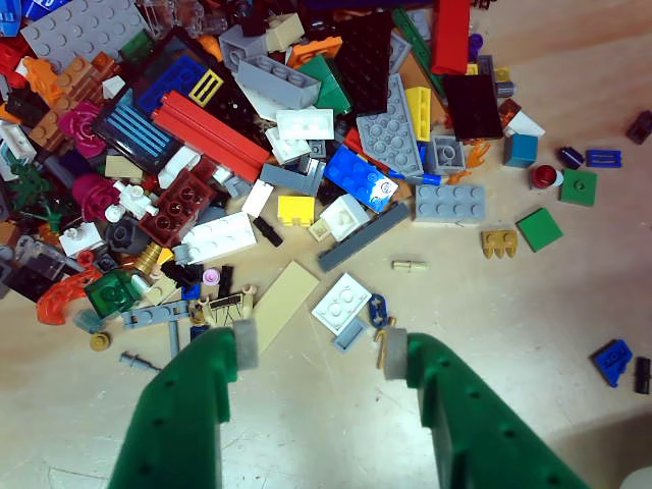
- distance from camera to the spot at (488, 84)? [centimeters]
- About 25.0 cm.
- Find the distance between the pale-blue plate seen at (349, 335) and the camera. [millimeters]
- 251 mm from the camera.
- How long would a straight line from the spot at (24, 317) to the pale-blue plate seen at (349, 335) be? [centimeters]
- Estimated: 23.8 cm.
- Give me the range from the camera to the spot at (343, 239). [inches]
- I'd estimate 9.8 in.
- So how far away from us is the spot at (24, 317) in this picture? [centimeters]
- It's about 25.8 cm away.
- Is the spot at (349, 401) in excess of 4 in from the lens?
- Yes
